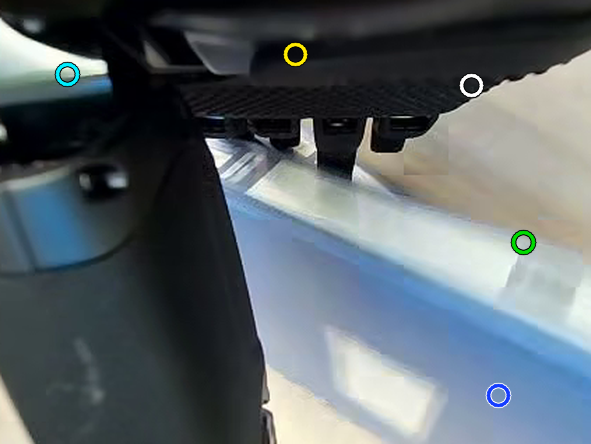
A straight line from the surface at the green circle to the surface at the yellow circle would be 7.9 centimeters long.
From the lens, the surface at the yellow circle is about 5.3 centimeters away.
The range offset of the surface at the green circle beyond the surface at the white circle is 3.9 centimeters.
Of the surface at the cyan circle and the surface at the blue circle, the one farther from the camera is the surface at the blue circle.
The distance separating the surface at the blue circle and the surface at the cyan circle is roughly 12.8 centimeters.
